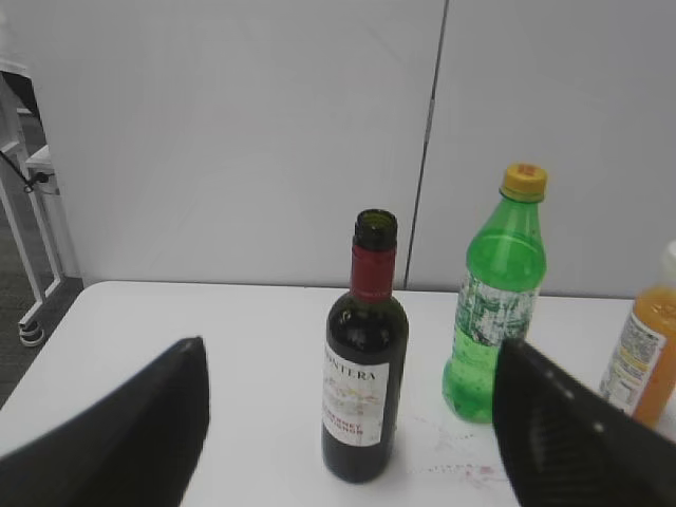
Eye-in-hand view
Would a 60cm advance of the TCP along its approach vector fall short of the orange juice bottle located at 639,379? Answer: no
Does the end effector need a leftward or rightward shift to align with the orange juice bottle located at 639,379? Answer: Right, I think.
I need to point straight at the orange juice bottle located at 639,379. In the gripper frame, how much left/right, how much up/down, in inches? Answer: To center the orange juice bottle located at 639,379 on the tool axis, the gripper moves 10in right and 7in down.
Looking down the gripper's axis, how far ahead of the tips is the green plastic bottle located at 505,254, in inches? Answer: That'd be 11in.
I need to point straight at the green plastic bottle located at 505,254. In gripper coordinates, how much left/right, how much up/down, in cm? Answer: It's 12cm right and 8cm down in the gripper's frame.
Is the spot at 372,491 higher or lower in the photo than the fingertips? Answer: In the photo, the spot at 372,491 appears lower than the fingertips.
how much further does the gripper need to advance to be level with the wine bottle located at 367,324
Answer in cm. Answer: Looks like 21cm.
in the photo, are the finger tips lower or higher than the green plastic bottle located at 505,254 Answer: In the photo, the finger tips appear lower than the green plastic bottle located at 505,254.
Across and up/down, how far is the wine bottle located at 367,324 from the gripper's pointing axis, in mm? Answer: Aligning the claw with the wine bottle located at 367,324 in the gripper frame takes 14mm right and 105mm down.
